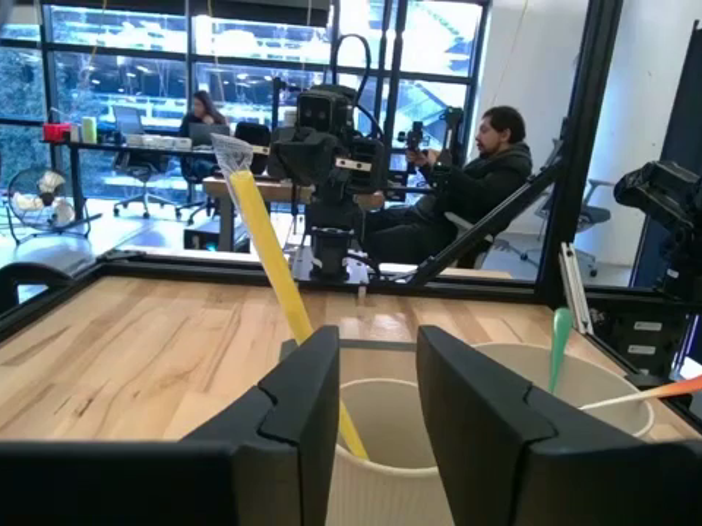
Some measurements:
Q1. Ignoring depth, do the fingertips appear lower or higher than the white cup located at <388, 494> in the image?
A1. The fingertips are higher in the image.

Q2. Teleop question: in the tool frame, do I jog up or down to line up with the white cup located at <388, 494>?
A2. To aim directly at the white cup located at <388, 494>, the end effector must shift, in its own frame, down.

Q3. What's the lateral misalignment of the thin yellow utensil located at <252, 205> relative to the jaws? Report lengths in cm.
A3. Something like 3.6 cm to the left.

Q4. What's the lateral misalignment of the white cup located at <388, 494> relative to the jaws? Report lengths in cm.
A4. Something like 1.3 cm to the right.

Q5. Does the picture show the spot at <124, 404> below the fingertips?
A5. Yes.

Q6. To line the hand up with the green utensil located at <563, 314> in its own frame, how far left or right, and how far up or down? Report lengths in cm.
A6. Go 20.6 cm to the right and 14.3 cm down.

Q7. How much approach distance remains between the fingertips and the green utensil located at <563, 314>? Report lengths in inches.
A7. 12.5 in ahead.

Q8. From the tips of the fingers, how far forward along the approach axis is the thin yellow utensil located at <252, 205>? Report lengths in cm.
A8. Roughly 4.3 cm.

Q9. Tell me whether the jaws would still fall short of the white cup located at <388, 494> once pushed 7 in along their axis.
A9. No.

